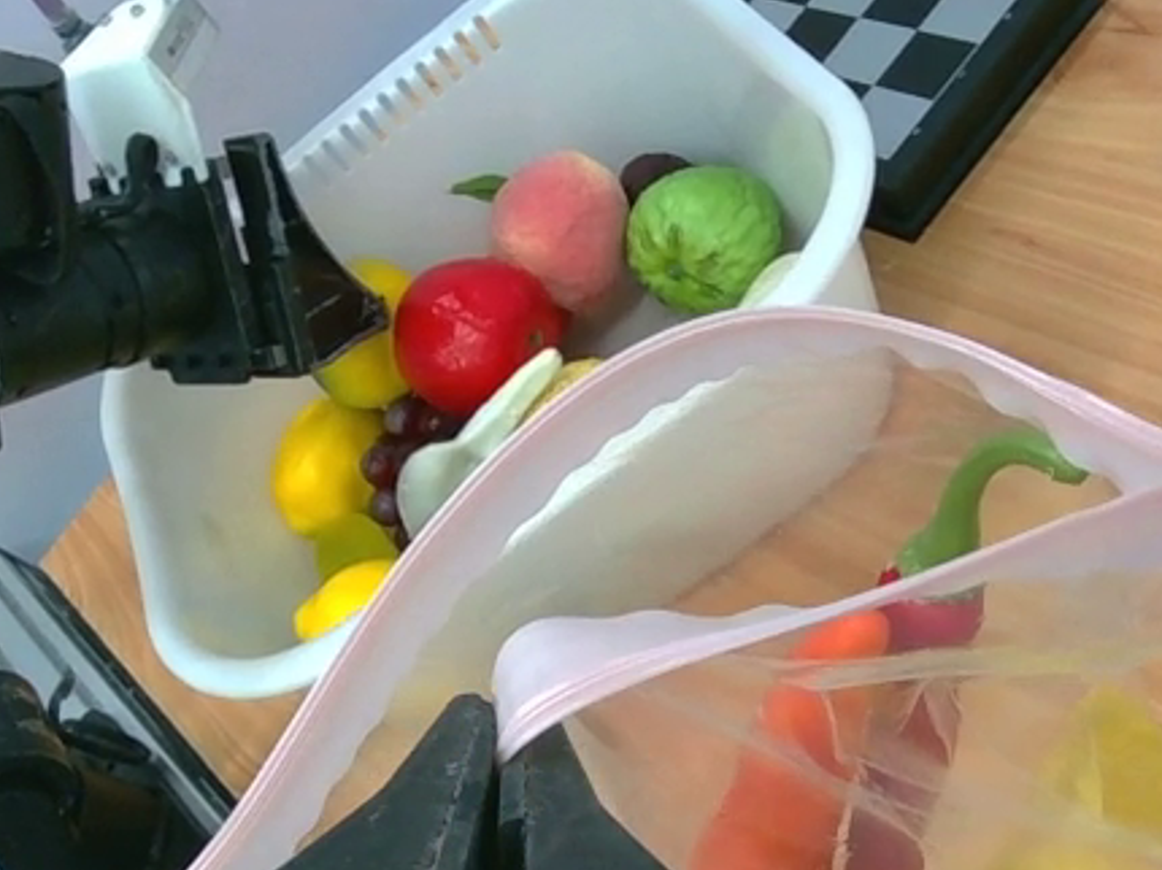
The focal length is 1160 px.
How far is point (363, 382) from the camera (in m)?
0.589
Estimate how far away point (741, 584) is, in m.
0.513
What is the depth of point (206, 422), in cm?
58.8
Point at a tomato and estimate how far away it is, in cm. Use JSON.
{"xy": [479, 317], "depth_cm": 54.1}
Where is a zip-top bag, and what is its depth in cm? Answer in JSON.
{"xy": [820, 560], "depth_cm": 50.1}
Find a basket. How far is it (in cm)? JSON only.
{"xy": [606, 55], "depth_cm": 56.1}
